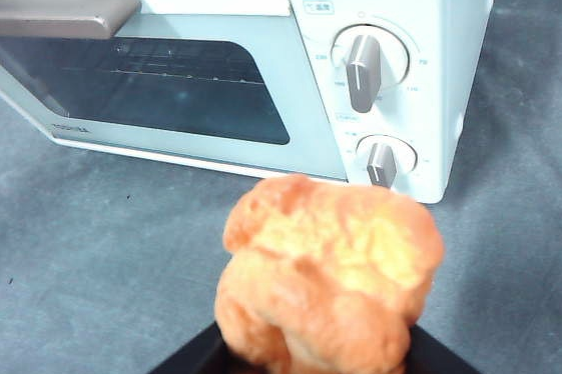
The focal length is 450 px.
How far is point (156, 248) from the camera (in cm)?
37.7
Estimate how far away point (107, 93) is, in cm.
43.0
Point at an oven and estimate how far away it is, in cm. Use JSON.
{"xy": [383, 90], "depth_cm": 22.3}
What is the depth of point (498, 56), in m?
0.39
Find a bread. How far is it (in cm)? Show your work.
Location: (328, 269)
Edges: (215, 311), (410, 335)
Span in pixels = √((410 − 215)² + (335 − 311)²) = 196 px
True span ≈ 4.1 cm
Depth = focal length × true span ÷ span in pixels = 450 × 4.1 ÷ 196 = 9.4 cm
